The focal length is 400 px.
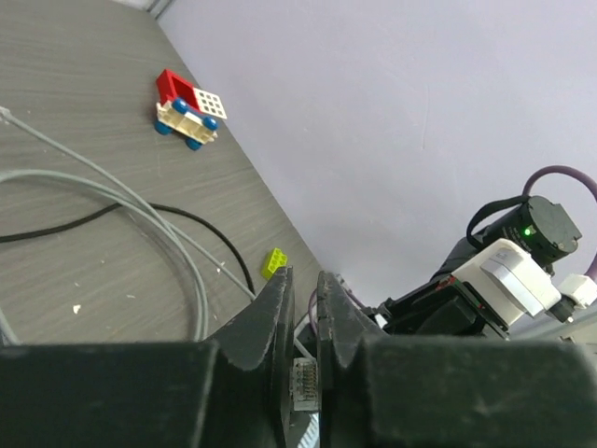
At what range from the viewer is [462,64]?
0.709m

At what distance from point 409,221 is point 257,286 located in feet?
1.102

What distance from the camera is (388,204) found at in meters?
0.809

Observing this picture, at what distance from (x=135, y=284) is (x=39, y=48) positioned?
0.365 m

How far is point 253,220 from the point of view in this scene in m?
0.756

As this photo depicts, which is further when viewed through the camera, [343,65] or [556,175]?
[343,65]

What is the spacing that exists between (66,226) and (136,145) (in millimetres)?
207

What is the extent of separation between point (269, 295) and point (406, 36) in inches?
29.59

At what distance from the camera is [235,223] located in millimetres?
708

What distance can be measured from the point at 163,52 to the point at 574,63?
2.479 ft

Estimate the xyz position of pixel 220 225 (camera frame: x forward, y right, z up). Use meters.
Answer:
(0.671, -0.128, -0.002)

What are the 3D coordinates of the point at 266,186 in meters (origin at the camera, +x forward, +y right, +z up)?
(0.889, -0.070, 0.083)

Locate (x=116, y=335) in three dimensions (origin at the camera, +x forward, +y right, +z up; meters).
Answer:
(0.426, -0.192, -0.117)

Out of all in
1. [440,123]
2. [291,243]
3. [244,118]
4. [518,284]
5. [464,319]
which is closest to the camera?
[518,284]

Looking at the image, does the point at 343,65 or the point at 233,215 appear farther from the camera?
the point at 343,65

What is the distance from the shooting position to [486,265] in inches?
11.57

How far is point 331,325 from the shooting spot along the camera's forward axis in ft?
0.295

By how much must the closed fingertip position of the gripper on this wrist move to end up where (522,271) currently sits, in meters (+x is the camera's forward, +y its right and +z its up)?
(0.115, 0.149, -0.013)

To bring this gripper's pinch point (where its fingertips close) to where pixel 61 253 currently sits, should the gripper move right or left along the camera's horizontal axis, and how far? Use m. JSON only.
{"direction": "left", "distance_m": 0.252}

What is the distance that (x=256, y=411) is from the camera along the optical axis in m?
0.054

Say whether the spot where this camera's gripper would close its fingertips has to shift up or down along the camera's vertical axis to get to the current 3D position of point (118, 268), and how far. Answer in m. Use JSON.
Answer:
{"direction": "down", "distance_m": 0.033}

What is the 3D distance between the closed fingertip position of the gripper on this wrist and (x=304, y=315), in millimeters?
594

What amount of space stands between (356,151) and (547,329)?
1.657 ft

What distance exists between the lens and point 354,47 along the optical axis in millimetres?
772

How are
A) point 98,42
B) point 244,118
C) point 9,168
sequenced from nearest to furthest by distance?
point 9,168, point 98,42, point 244,118

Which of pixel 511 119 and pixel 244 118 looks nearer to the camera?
pixel 511 119

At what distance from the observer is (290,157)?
86.4 cm
